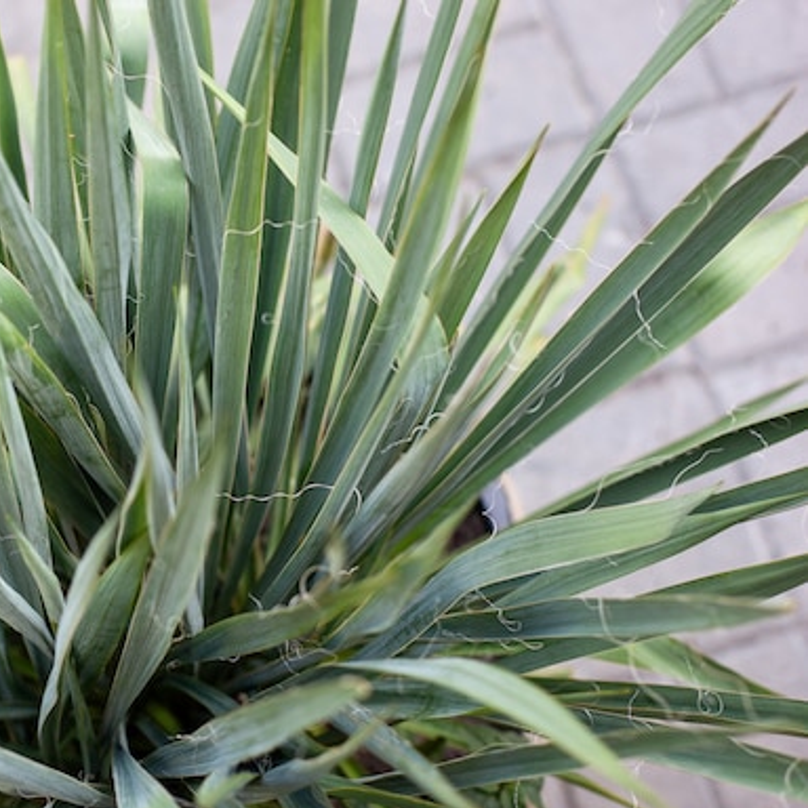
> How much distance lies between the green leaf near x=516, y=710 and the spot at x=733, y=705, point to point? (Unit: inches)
Approx. 11 in
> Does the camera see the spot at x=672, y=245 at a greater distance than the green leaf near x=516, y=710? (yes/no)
Yes
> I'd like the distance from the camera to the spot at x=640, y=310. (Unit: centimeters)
Approx. 135 cm
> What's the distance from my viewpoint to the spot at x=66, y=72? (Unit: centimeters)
Approx. 134 cm
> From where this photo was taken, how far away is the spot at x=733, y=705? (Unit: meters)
Approx. 1.32 m
